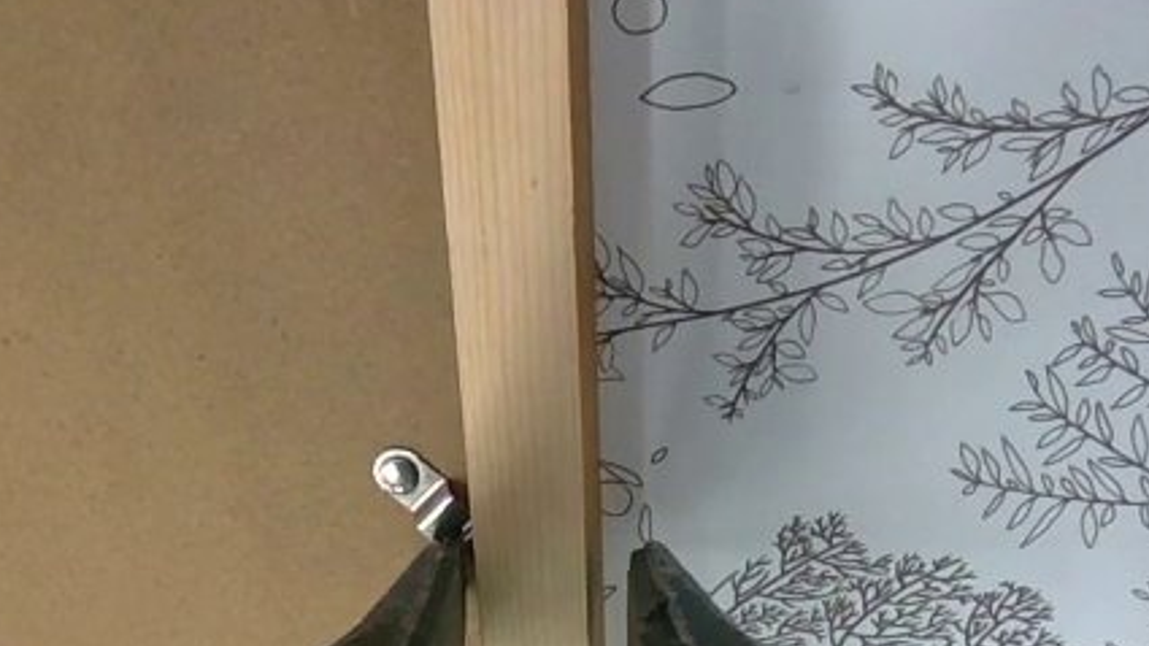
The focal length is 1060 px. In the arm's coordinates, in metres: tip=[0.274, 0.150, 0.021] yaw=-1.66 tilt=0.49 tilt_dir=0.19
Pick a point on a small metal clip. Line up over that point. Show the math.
Small metal clip: at (409, 479)
Spot straight below the gripper: (542, 569)
Offset right in the image ≈ -0.021 m
Offset up in the image ≈ 0.009 m
Image right, in the arm's axes = (cos(yaw), sin(yaw)) = (cos(-1.66), sin(-1.66)) = (-0.089, -0.996)
Image up, in the arm's axes = (-sin(yaw), cos(yaw)) = (0.996, -0.089)
Move = offset right * image right + offset up * image up = -0.021 * (-0.089, -0.996) + 0.009 * (0.996, -0.089) = (0.011, 0.020) m
Goal = tip + move = (0.274, 0.150) + (0.011, 0.020) = (0.285, 0.170) m
Length of the move = sqrt(0.011^2 + 0.020^2) = 0.023 m
Lined up before moving (within 0.02 m)? 0.023 >= 0.02, so no
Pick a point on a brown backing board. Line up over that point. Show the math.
Brown backing board: at (71, 263)
Spot straight below the gripper: (542, 569)
Offset right in the image ≈ -0.068 m
Offset up in the image ≈ 0.041 m
Image right, in the arm's axes = (cos(yaw), sin(yaw)) = (cos(-1.66), sin(-1.66)) = (-0.089, -0.996)
Image up, in the arm's axes = (-sin(yaw), cos(yaw)) = (0.996, -0.089)
Move = offset right * image right + offset up * image up = -0.068 * (-0.089, -0.996) + 0.041 * (0.996, -0.089) = (0.047, 0.064) m
Goal = tip + move = (0.274, 0.150) + (0.047, 0.064) = (0.321, 0.214) m
Length of the move = sqrt(0.047^2 + 0.064^2) = 0.079 m
Lined up before moving (within 0.02 m)? 0.079 >= 0.02, so no
